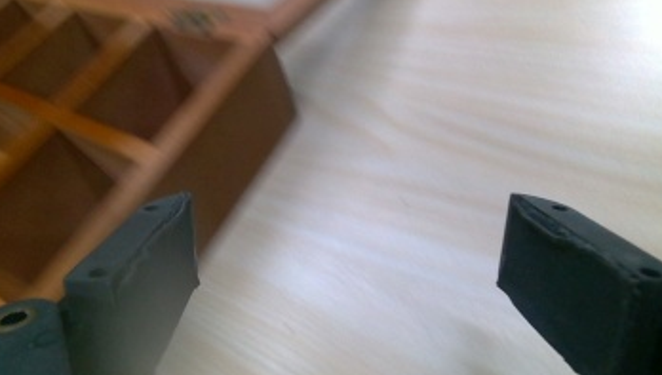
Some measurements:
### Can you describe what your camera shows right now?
An open wooden box divided into compartments sits at the left, with my two dark gripper fingers in the foreground and an empty stretch of pale surface between them.

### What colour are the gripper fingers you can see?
Dark grey, nearly black

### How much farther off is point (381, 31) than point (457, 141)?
I'd say 4.7 cm.

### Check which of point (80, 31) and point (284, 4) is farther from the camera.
Point (80, 31) is farther.

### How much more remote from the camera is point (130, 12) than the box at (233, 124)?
2.8 cm more distance.

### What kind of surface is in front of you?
It is a pale, light-coloured surface with a wood-grain look.

